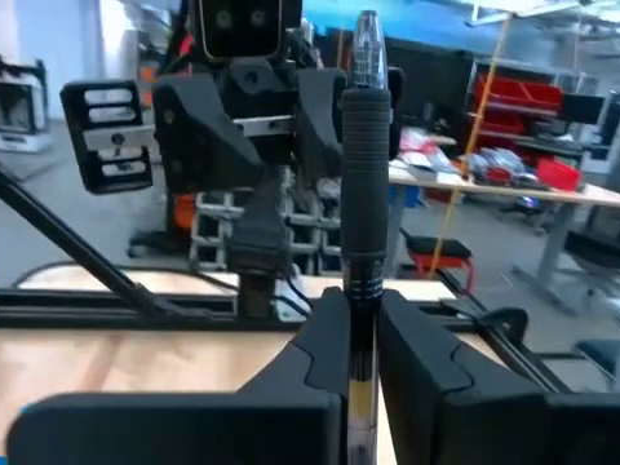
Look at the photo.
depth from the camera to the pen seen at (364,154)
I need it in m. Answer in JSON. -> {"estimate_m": 0.09}
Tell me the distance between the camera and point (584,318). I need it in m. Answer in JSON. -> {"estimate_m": 2.55}
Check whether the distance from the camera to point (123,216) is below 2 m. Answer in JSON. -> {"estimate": false}
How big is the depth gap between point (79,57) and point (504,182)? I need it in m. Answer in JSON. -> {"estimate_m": 2.33}
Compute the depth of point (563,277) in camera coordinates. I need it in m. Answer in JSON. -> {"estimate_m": 2.95}
